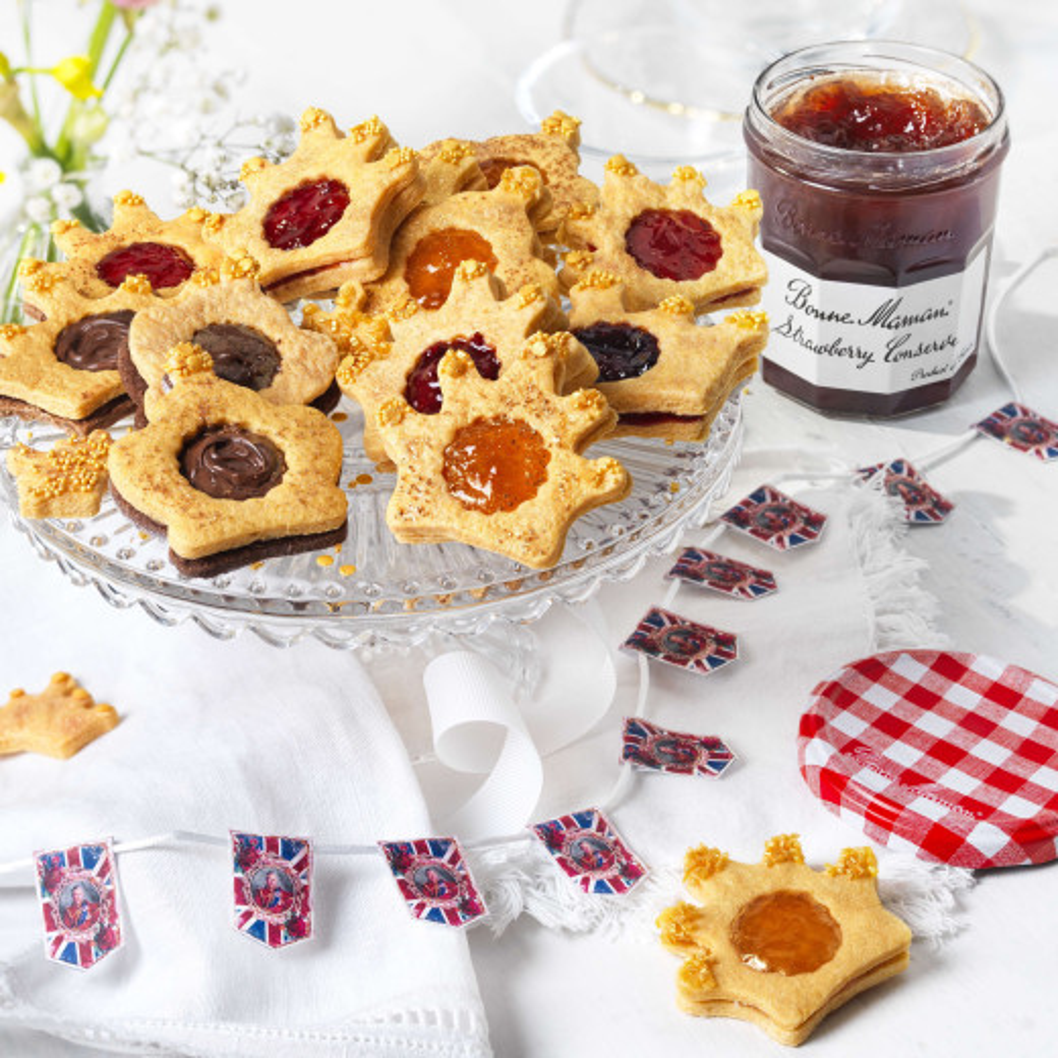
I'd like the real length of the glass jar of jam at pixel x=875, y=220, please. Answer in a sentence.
It measures roughly 11.5 centimetres.
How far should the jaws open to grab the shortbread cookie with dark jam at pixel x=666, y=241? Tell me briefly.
Just about 5.8 centimetres.
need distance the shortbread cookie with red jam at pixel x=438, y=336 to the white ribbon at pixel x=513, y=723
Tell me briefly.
About 10.7 centimetres apart.
